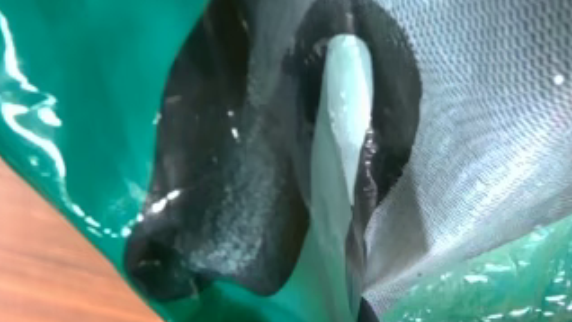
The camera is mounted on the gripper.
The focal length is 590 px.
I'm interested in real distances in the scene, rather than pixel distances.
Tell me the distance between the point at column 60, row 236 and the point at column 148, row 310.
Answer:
51 millimeters
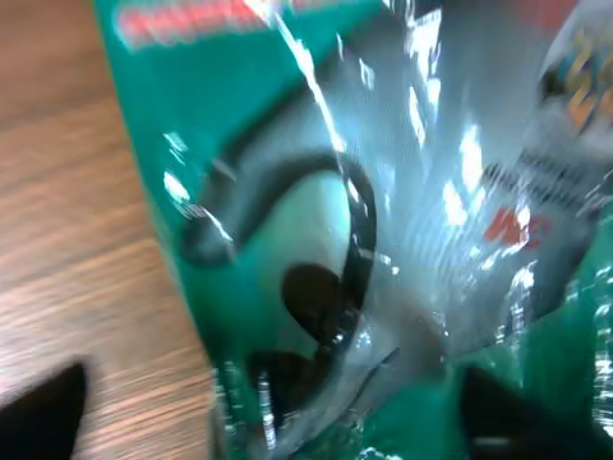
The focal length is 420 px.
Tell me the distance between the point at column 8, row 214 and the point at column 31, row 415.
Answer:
79 millimeters
